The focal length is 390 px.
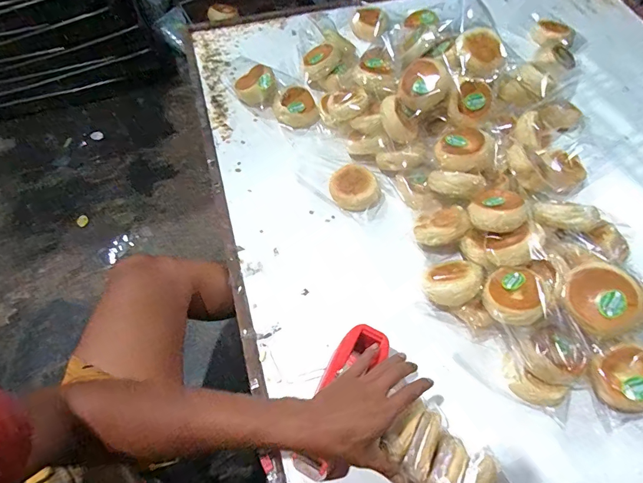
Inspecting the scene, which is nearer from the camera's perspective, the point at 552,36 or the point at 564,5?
the point at 552,36

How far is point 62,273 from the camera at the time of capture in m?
1.004

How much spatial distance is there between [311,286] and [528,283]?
339 millimetres

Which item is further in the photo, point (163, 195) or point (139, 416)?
point (163, 195)

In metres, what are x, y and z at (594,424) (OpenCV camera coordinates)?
(0.389, 0.262, 0.550)

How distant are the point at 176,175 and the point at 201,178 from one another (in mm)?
80

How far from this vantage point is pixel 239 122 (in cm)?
83.4

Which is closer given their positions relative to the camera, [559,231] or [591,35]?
[559,231]

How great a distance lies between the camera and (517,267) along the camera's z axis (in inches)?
23.08

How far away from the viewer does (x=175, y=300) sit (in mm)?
576

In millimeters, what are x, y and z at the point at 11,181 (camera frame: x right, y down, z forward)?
(-891, -174, 1108)

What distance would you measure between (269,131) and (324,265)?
336mm

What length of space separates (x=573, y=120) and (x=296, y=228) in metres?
0.633

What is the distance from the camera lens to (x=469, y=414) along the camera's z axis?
56.2cm

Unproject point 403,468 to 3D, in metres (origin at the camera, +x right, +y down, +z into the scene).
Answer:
(0.099, 0.275, 0.467)

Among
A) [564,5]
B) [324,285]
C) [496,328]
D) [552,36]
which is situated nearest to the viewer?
[496,328]

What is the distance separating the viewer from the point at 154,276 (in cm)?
55.5

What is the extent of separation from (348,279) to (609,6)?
3.758 feet

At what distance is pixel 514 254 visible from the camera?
1.906 feet

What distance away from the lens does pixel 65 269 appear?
39.54 inches

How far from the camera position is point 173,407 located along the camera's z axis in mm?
395

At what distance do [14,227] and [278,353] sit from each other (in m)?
0.950

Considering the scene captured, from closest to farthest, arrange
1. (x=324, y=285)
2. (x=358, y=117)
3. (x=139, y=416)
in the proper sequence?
(x=139, y=416) → (x=324, y=285) → (x=358, y=117)
